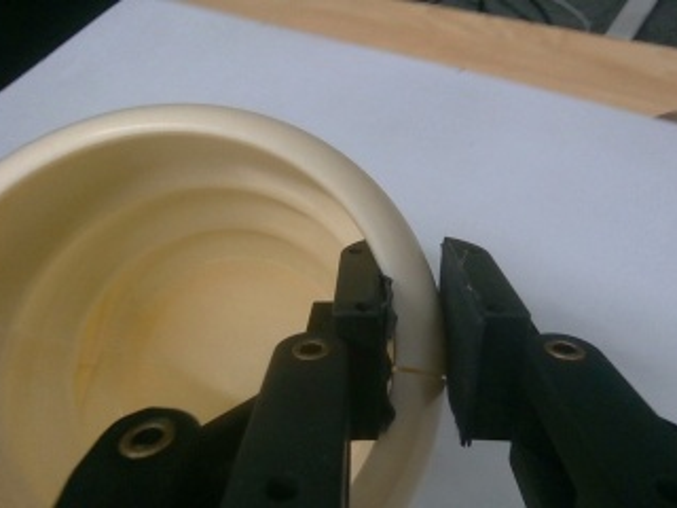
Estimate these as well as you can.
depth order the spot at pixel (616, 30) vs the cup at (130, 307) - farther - The spot at pixel (616, 30)
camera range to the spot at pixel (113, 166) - 104 millimeters
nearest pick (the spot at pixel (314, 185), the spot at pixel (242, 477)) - The spot at pixel (242, 477)
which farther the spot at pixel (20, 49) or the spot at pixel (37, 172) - The spot at pixel (20, 49)
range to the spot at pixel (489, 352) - 71 millimeters
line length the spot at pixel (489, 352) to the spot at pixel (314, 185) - 49 millimeters
